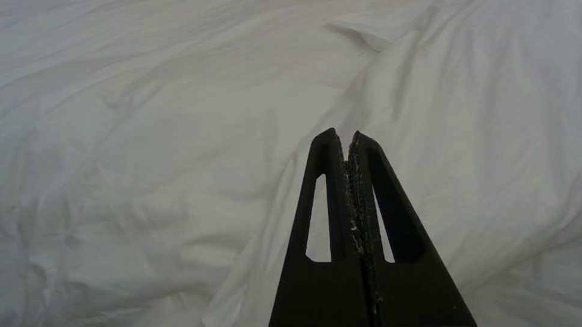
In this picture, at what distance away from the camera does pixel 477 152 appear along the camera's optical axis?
1.099 feet

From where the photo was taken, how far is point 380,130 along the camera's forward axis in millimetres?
354

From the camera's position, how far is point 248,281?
36.9 centimetres

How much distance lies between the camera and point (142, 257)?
1.309 ft

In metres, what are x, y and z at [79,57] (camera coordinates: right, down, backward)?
(-0.311, -0.157, -0.594)

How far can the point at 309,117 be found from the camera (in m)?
0.435

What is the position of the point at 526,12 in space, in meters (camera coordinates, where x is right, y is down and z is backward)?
(0.238, -0.153, -0.373)

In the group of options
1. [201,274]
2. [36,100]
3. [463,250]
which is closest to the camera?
[463,250]

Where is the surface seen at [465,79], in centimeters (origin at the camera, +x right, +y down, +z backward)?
(17.1, -8.2, -36.6)

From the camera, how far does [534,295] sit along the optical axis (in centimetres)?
40.7

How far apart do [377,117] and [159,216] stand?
0.238m

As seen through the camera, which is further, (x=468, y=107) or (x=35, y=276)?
(x=35, y=276)

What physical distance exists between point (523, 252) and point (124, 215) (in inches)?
15.21

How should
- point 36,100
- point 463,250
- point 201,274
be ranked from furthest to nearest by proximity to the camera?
point 36,100 > point 201,274 > point 463,250

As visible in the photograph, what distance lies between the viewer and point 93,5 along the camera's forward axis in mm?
759

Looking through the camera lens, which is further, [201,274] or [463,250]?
[201,274]

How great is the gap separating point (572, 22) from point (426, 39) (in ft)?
0.452

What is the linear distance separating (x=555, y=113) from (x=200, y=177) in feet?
1.144

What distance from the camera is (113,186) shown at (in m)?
0.426

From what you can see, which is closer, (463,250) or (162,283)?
(463,250)

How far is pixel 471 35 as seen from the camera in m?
0.387

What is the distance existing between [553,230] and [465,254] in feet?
0.280

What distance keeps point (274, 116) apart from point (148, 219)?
0.558 feet
